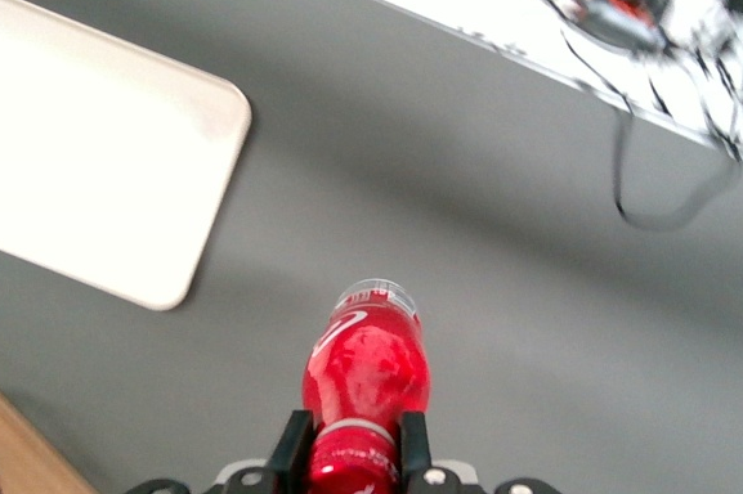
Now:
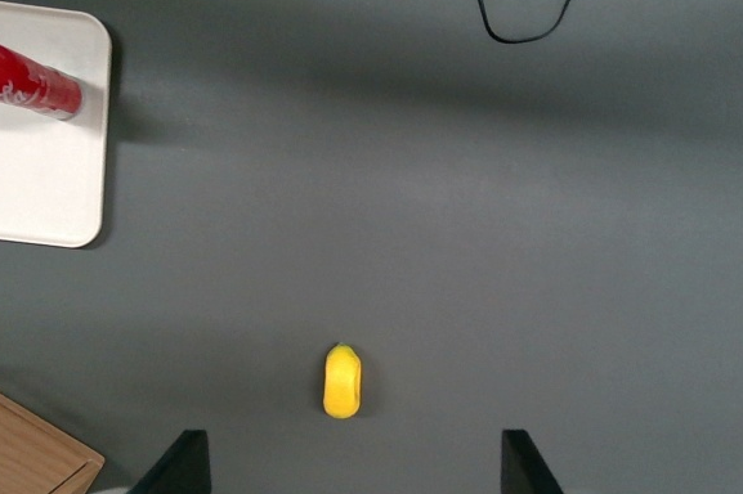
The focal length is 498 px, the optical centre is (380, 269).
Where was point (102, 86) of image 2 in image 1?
[227, 157]
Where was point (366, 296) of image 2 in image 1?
[428, 427]
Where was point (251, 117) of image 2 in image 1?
[366, 226]
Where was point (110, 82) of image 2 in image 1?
[238, 152]
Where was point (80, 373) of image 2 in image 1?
[120, 430]
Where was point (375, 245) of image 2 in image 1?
[451, 380]
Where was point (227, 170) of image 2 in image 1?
[327, 270]
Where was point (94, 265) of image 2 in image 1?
[167, 327]
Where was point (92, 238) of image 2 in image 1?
[175, 305]
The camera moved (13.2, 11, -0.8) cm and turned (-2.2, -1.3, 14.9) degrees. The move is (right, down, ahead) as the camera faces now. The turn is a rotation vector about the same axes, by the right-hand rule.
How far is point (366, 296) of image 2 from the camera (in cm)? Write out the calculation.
Match in image 1: (428, 427)
Lens distortion: small
Corrected for the turn = (428, 427) rotated by (2.2, 1.3, -14.9) degrees = (475, 388)
Parallax in x = 475 - 366 = 109 px
Pixels from centre = 475 - 380 = 95 px
Depth = (focal length · move right - pixels from centre · move ahead) / parallax = (498 · 13.2 - 95 · (-0.8)) / 109 = (6573.6 - (-76)) / 109 = 6649.6 / 109 = 61.0 cm
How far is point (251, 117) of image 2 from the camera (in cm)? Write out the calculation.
Match in image 1: (366, 226)
Lens distortion: small
Corrected for the turn = (366, 226) rotated by (2.2, 1.3, -14.9) degrees = (364, 211)
Parallax in x = 364 - 251 = 113 px
Pixels from centre = 364 - 380 = -16 px
Depth = (focal length · move right - pixels from centre · move ahead) / parallax = (498 · 13.2 - (-16) · (-0.8)) / 113 = (6573.6 - 12.8) / 113 = 6560.8 / 113 = 58.1 cm
